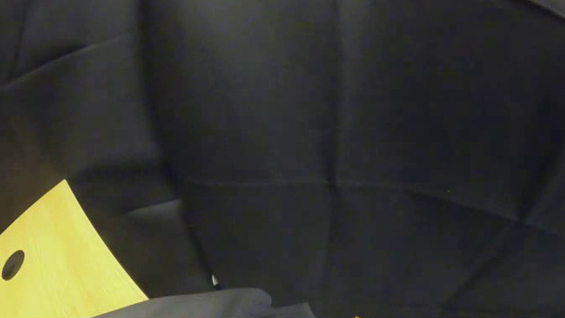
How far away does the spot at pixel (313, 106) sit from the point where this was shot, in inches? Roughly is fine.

roughly 14 in

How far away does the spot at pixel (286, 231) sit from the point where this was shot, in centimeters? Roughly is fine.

roughly 45 cm

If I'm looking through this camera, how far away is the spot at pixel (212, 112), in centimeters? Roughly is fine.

roughly 38 cm

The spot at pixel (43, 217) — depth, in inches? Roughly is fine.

roughly 11 in

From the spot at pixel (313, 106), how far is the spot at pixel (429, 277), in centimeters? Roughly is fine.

roughly 39 cm

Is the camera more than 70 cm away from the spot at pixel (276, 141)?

no

